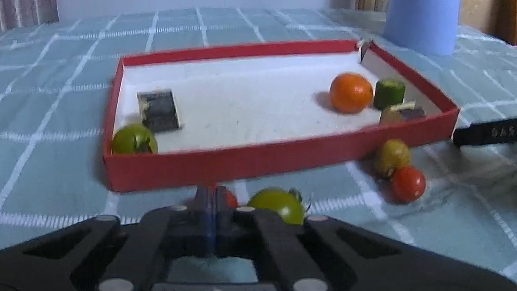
To place the dark block at 158,109 at the red tomato at 407,183, would a person move it down or up in the picture? Down.
The green tomato at 134,139 stays where it is. Does the red tomato at 407,183 need to move up or down in the image to get there? Up.
Would a person carrying the brown-skinned chunk over to the red tray at 281,151 have to move it toward the right or the left side of the photo? Left.
Is the dark block at 158,109 too wide to go between the gripper's fingers at their full opening of 50 millimetres? (Y/N) N.
Relative to the green tomato at 134,139, is the red tray at 281,151 on the left or the right in the image? Right.
If the dark block at 158,109 were slid to the yellow-green fruit at 391,157, which way would it move in the image, down or up? Down.
